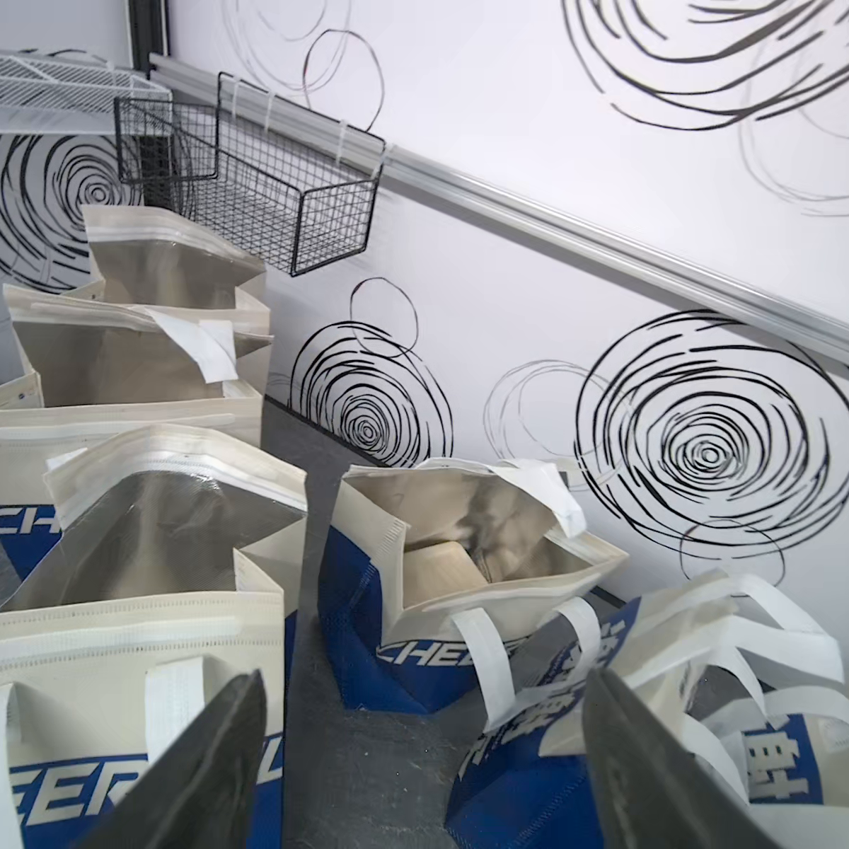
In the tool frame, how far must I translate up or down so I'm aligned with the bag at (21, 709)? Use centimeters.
down 13.0
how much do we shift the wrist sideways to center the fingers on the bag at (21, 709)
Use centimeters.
left 19.6
